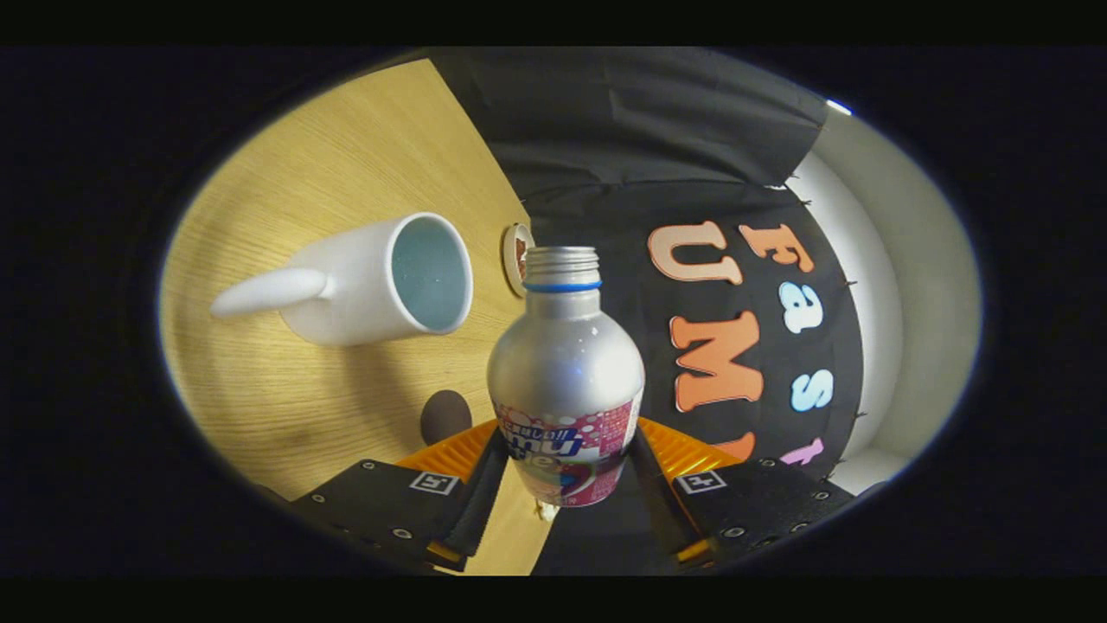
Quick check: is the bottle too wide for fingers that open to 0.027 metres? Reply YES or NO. YES
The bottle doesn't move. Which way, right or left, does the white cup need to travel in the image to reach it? right
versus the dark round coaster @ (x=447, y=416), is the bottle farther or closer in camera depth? closer
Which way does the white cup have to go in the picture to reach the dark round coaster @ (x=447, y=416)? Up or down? down
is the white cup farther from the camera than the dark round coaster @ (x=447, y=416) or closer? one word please closer
